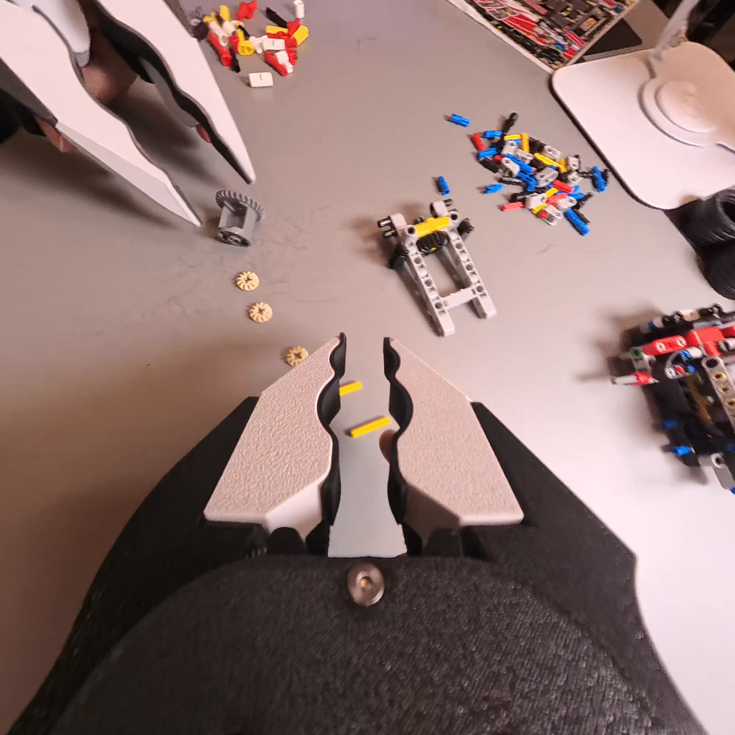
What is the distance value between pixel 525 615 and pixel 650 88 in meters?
0.453

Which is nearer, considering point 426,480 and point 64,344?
point 426,480

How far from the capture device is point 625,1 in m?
0.341

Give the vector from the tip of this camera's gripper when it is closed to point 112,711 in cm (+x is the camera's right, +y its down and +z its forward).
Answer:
(-3.1, 5.7, -11.5)

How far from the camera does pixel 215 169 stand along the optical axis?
0.704 ft

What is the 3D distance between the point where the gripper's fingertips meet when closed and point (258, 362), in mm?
71

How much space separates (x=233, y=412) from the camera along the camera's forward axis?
0.089 metres

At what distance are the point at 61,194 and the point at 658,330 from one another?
0.395 m

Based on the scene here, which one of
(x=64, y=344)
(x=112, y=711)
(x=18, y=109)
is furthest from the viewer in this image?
(x=18, y=109)

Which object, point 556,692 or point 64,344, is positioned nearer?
point 556,692

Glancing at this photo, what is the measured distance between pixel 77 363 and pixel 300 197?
6.66 inches

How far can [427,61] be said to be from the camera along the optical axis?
0.274 metres

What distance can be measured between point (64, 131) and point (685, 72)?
0.515 metres

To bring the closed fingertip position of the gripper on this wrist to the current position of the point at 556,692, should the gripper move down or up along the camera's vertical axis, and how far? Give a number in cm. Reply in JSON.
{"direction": "down", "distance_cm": 5.6}

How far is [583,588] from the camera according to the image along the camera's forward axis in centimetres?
5.2

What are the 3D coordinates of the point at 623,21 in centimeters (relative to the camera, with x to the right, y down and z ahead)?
(27.5, -37.2, 33.1)

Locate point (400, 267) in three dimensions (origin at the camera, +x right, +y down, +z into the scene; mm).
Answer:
(23, -69, 212)

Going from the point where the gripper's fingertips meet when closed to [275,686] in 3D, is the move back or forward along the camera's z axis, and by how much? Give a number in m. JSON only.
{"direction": "back", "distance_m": 0.113}

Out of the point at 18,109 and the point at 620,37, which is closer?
the point at 18,109

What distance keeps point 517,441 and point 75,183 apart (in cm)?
29.0

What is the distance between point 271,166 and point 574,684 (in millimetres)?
277

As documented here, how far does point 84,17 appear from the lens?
154 millimetres

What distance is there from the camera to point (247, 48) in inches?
9.62

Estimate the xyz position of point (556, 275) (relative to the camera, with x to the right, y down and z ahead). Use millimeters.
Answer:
(139, -68, 226)

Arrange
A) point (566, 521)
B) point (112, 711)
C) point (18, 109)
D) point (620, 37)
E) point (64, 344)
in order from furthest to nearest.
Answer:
point (620, 37) → point (18, 109) → point (64, 344) → point (566, 521) → point (112, 711)

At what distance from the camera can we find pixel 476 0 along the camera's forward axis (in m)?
0.306

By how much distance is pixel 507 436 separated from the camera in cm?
8.2
